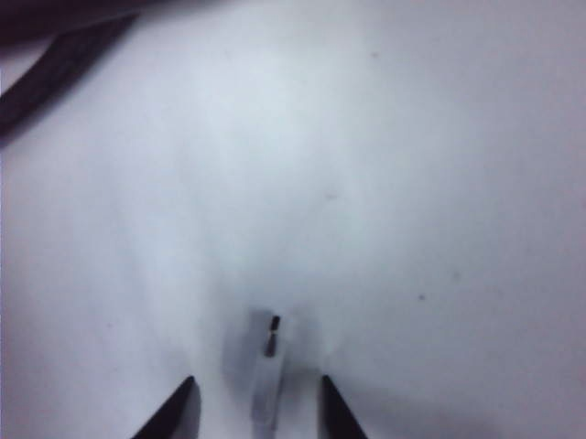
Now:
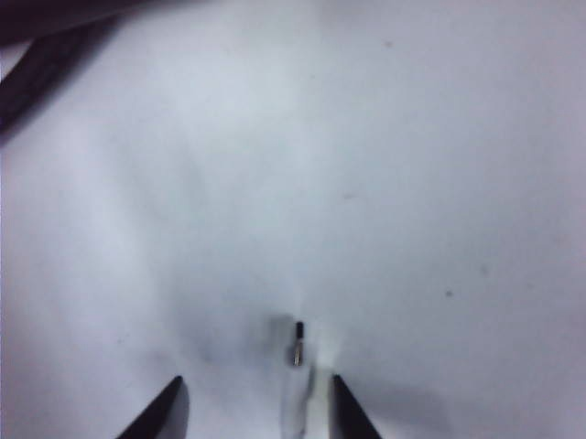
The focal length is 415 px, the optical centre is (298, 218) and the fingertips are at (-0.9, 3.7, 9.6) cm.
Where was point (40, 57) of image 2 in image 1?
[61, 54]
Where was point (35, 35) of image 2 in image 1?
[56, 31]
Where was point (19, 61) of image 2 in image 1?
[41, 58]
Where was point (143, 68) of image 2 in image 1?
[149, 69]
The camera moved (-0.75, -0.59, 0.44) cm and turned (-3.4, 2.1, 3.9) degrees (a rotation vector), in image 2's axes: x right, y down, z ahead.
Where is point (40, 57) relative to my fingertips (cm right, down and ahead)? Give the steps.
In image 1: (61, 54)
Lens distortion: small
Corrected for the turn = (61, 54) rotated by (3.4, -2.1, -3.9) degrees = (22, 39)
Shift in x = 22 - 40 = -18 px
Pixels from centre = 22 - 298 = -276 px
Depth = (focal length * move right - pixels from centre * move ahead) / shift = (415 * (-0.75) - (-276) * 0.44) / (-18) = (-311.25 - (-121.44)) / (-18) = -189.81 / (-18) = 10.5 cm
Right of the camera = (x - centre x) * depth / focal length = (40 - 298) * 10.5 / 415 = -6.5 cm
Down from the camera = (y - centre y) * depth / focal length = (57 - 218) * 10.5 / 415 = -4.1 cm
Offset = (right, down, depth) - fingertips = (-6.5, -4.1, 10.5) - (-0.9, 3.7, 9.6) = (-5.6, -7.8, 0.9) cm
Between the fingers? no
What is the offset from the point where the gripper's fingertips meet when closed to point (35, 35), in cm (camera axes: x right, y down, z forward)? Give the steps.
In image 1: (56, 31)
Lens distortion: small
Corrected for the turn = (56, 31) rotated by (3.4, -2.1, -3.9) degrees = (14, 14)
Shift in x = 14 - 35 = -21 px
Pixels from centre = 14 - 298 = -284 px
Depth = (focal length * move right - pixels from centre * move ahead) / shift = (415 * (-0.75) - (-284) * 0.44) / (-21) = (-311.25 - (-124.96)) / (-21) = -186.29 / (-21) = 8.9 cm
Right of the camera = (x - centre x) * depth / focal length = (35 - 298) * 8.9 / 415 = -5.6 cm
Down from the camera = (y - centre y) * depth / focal length = (35 - 218) * 8.9 / 415 = -3.9 cm
Offset = (right, down, depth) - fingertips = (-5.6, -3.9, 8.9) - (-0.9, 3.7, 9.6) = (-4.7, -7.6, -0.7) cm
Between the fingers? no
